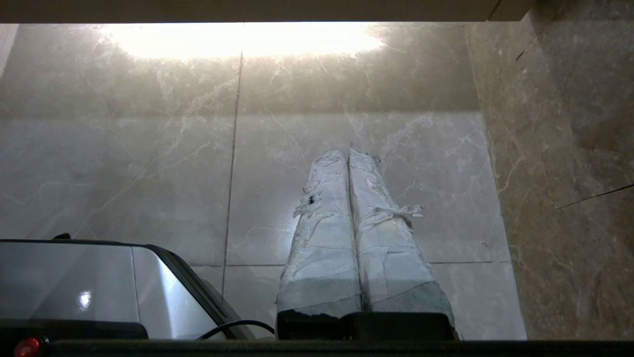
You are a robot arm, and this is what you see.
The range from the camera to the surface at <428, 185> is sixty-seven centimetres.
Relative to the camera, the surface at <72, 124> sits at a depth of seventy-two centimetres.
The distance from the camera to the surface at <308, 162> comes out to seventy centimetres.
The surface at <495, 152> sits sixty-eight centimetres from the camera.
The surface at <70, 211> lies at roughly sixty-five centimetres from the camera.
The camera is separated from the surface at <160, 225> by sixty-four centimetres.
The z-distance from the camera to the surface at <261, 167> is sixty-nine centimetres.
